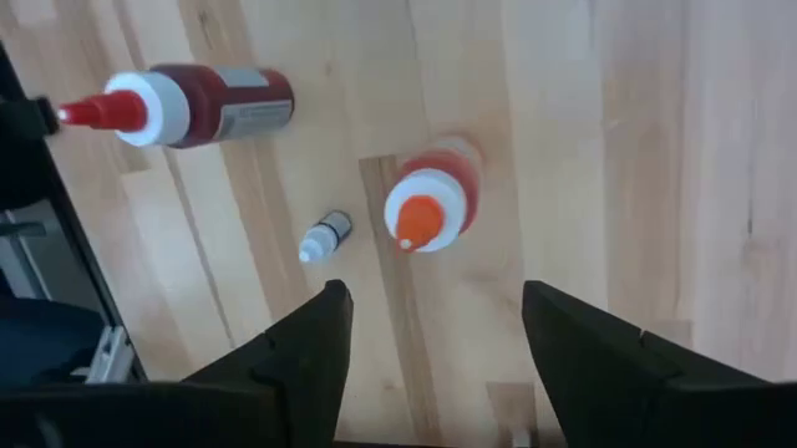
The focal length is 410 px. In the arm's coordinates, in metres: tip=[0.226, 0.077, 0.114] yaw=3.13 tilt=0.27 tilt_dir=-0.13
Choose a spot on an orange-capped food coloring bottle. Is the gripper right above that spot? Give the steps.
Orange-capped food coloring bottle: pixel (426, 207)
Where the gripper would land: (479, 188)
Gap right in the image ≈ -0.009 m
Gap up in the image ≈ 0.017 m (as if seen from straight overhead; perspective puts the point's pixel below the landing spot)
Image right, in the arm's axes = (cos(yaw), sin(yaw)) = (cos(3.13), sin(3.13)) = (-1.000, 0.012)
Image up, in the arm's axes = (-sin(yaw), cos(yaw)) = (-0.012, -1.000)
Move = gap right × image right + gap up × image up = -0.009 × (-1.000, 0.012) + 0.017 × (-0.012, -1.000) = (0.009, -0.017) m
Goal = tip + move = (0.226, 0.077) + (0.009, -0.017) = (0.235, 0.060) m
Distance to move = √(0.009² + (-0.017)²) = 0.019 m
Lined up (within 0.02 m)? 0.019 < 0.02, so yes
